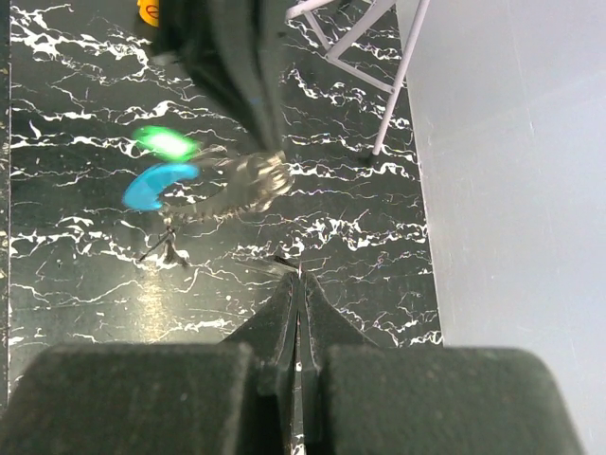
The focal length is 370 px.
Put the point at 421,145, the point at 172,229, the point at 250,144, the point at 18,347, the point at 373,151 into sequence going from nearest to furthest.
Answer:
the point at 18,347, the point at 172,229, the point at 250,144, the point at 373,151, the point at 421,145

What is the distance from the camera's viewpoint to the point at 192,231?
1.744 ft

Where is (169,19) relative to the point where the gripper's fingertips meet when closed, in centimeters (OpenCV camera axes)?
(-7.8, -14.6, 7.0)

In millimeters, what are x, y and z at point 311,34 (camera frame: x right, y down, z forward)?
(14, -376, 706)

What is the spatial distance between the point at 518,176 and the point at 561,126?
9.8cm

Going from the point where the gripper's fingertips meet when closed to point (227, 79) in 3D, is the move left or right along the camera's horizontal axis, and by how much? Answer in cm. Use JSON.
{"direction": "left", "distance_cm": 4.8}

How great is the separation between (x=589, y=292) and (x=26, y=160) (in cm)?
78.3

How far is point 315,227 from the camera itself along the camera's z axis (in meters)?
0.642

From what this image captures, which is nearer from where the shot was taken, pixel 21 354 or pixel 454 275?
pixel 21 354

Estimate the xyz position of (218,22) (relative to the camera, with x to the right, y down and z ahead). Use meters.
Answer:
(-0.045, -0.110, 0.195)

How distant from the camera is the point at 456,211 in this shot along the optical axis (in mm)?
734

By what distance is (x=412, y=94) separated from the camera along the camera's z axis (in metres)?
0.828

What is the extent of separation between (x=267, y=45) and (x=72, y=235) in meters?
0.371

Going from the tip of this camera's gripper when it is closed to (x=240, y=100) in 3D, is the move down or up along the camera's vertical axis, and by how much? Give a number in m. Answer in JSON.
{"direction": "up", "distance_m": 0.109}

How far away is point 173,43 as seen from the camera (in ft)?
0.783

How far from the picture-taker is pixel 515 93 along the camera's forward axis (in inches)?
24.97

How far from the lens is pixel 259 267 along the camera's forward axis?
576 millimetres

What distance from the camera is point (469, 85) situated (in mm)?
709

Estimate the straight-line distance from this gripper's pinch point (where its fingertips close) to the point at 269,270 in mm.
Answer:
439

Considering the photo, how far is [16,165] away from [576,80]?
78.1cm

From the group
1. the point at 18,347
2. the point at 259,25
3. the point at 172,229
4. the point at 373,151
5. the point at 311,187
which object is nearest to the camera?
the point at 259,25

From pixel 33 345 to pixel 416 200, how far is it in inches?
26.89

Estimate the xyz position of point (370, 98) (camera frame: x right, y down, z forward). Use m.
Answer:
(0.138, -0.273, 0.761)

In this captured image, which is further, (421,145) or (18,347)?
(421,145)

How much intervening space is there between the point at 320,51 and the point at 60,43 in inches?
17.01

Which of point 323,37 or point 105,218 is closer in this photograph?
point 105,218

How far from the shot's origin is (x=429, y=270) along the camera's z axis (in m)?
0.769
